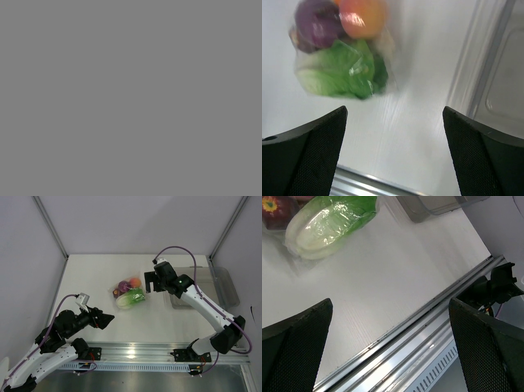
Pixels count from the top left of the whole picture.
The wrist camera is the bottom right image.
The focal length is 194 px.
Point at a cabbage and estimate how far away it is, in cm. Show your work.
Position in the image: (330, 216)
Edge pixels: (312, 199), (346, 237)
Size in the image = √((346 − 312)² + (237 − 199)²) = 51 px
Physical size ≈ 8.1 cm
Distance from the camera = focal length × physical size ÷ size in the image = 194 × 8.1 ÷ 51 = 30.8 cm
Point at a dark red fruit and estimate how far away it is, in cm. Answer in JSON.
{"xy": [272, 204], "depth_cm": 29.1}
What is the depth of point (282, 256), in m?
0.360
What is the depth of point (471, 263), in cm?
66.6
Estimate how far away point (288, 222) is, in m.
0.307
